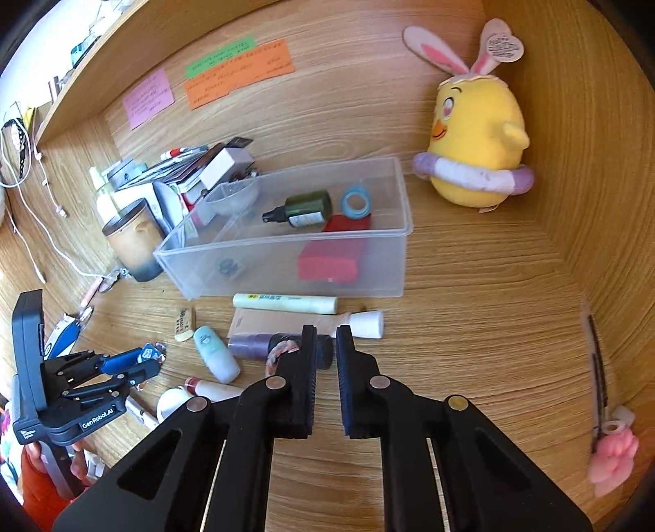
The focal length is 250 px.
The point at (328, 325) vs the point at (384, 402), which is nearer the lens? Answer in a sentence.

In this photo, of the point at (328, 325) and the point at (384, 402), the one closer to the camera is the point at (384, 402).

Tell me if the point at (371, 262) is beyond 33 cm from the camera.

no

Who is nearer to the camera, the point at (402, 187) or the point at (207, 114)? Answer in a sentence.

Between the point at (402, 187) and the point at (207, 114), the lens is nearest to the point at (402, 187).

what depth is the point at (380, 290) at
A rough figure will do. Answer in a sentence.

The range from the camera to the point at (380, 290) is 22 cm.

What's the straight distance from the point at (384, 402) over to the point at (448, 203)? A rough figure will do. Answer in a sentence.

The distance from the point at (384, 402) to the point at (448, 203) is 32 cm.

